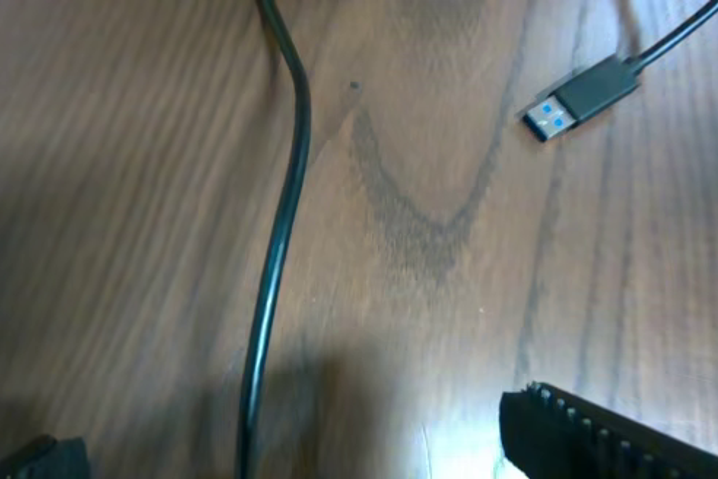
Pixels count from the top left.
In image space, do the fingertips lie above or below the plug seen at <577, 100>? below
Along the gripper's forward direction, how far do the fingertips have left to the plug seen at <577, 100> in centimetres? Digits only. 10.3
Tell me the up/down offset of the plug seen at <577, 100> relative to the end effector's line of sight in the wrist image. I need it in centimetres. 5.1 up
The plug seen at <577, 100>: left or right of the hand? right
